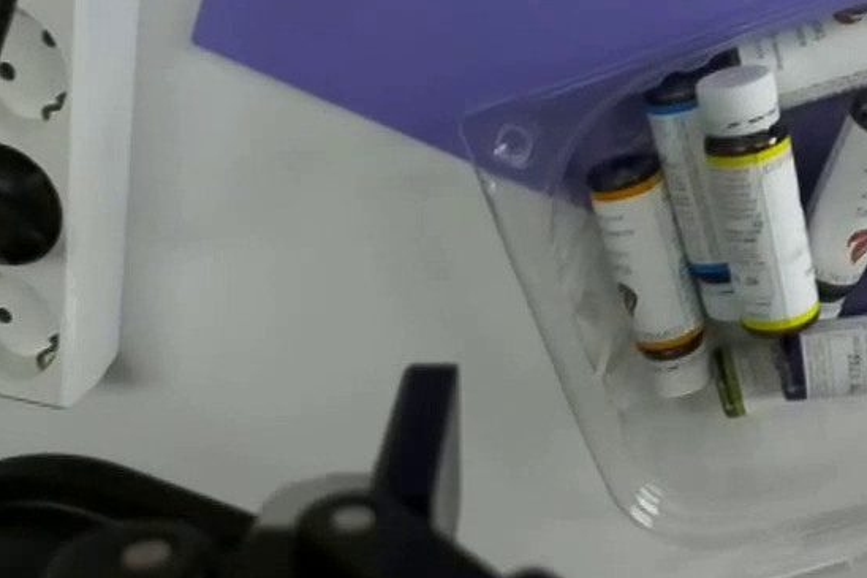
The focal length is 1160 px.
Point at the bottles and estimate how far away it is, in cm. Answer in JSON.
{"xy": [761, 228], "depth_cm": 32.7}
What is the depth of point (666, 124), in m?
0.339
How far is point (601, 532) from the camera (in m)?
0.429
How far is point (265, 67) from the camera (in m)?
0.365
